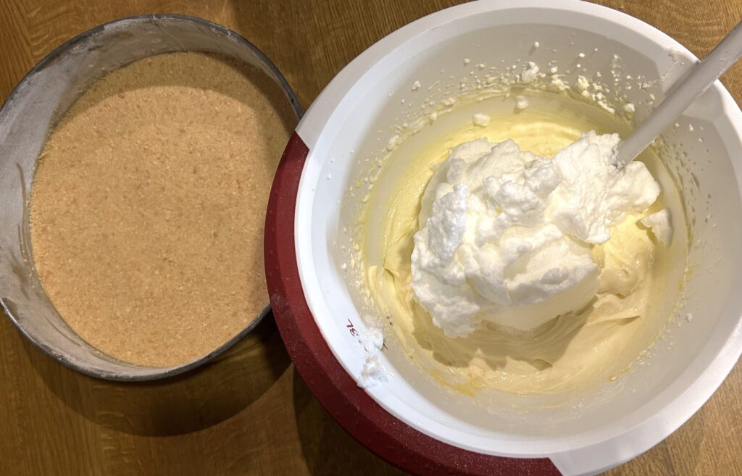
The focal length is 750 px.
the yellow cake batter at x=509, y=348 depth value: 47.0 cm
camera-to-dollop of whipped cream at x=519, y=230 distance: 42.5 cm
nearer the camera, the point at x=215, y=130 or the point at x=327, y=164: the point at x=327, y=164
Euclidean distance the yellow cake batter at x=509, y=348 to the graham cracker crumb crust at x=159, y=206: 25.6 cm
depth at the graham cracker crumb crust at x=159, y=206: 52.2 cm
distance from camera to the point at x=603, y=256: 46.7 cm
